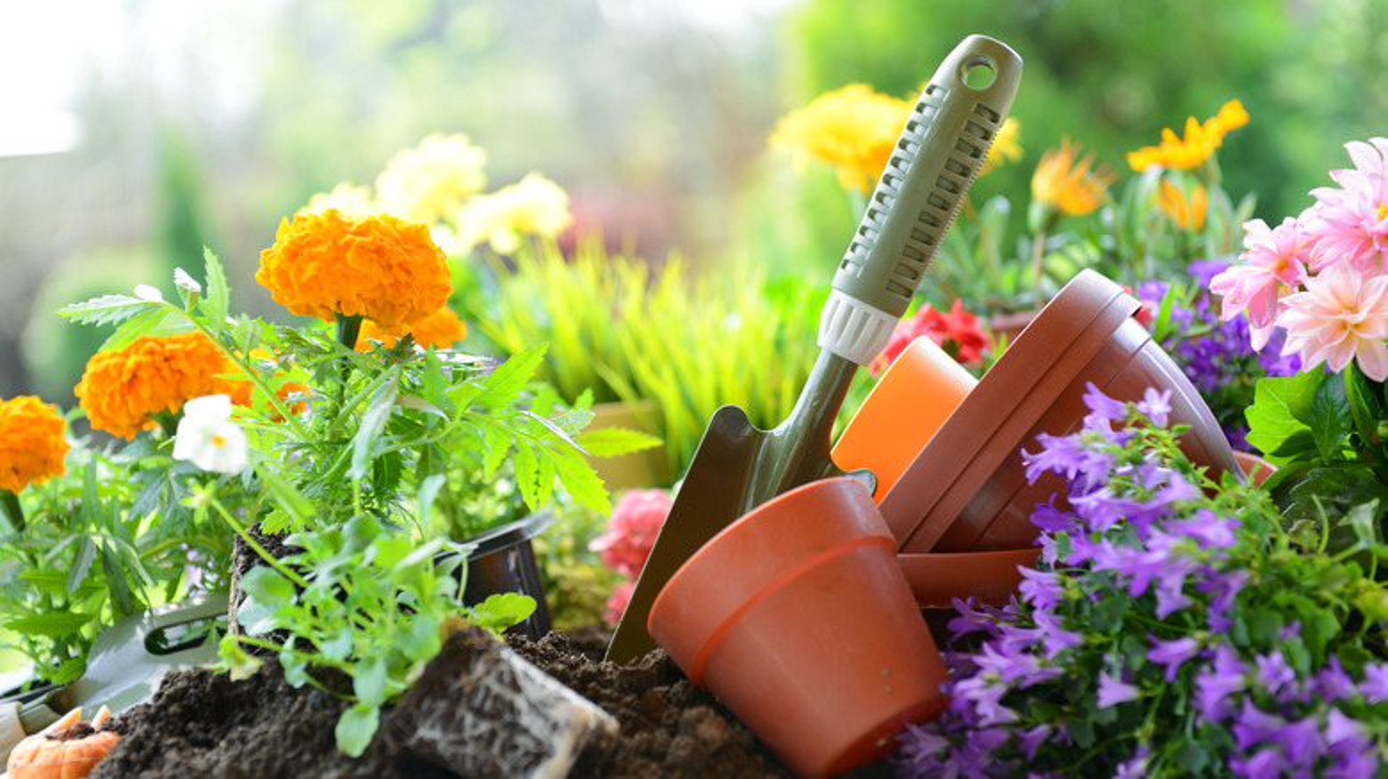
(1) Depth estimate for the yellow marigold bloom at (356,269), please.
Solution: Somewhere near 50.0 centimetres.
(2) Looking at this photo, what's the depth of the terracotta pot at (1031,406)?
Solution: 49.3 centimetres from the camera.
(3) depth of the trowel handle at (919,196)
Solution: Roughly 52.9 centimetres from the viewpoint.
(4) From this vantage point, how far off is the black pot at (509,570)?
Solution: That's 60.6 centimetres.
(5) What's the camera's distance to the spot at (353,495)?
Solution: 50.6 centimetres from the camera.
(6) How far apart, point to point, are the black pot at (509,570) and the terracotta pot at (1031,406)?
Solution: Straight line: 24.3 centimetres.
(7) Please tell me the depth of the orange plant pot at (903,413) as seen from the camera.
Solution: Looks like 57.7 centimetres.
(8) Depth of the spot at (863,319) from the viewer?
Solution: Estimated at 54.1 centimetres.
